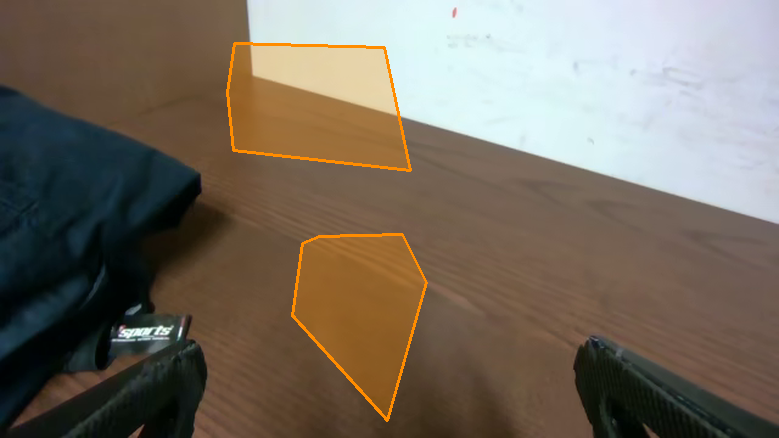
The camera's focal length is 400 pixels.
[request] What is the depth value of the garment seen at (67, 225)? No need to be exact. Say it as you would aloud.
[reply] twenty-four centimetres
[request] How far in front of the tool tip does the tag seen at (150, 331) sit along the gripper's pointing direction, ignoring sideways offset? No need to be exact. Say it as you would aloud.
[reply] fourteen centimetres
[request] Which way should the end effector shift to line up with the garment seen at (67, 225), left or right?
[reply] left
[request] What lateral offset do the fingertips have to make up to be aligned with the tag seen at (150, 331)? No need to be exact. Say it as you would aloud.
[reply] left by seventeen centimetres
